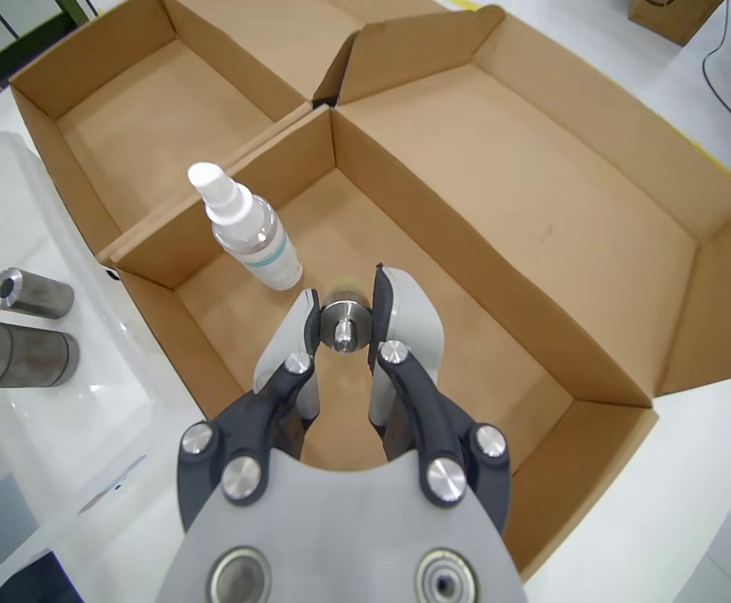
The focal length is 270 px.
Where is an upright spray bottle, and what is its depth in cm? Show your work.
Location: (252, 233)
Edge pixels: (219, 244), (269, 204)
Size in pixels = √((269 - 219)² + (244 - 204)²) = 64 px
True size ≈ 3.7 cm
Depth = focal length × true size / size in pixels = 270 × 3.7 / 64 = 15.6 cm
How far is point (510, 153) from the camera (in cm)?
23.1
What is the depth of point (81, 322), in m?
0.253
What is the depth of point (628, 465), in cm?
20.0
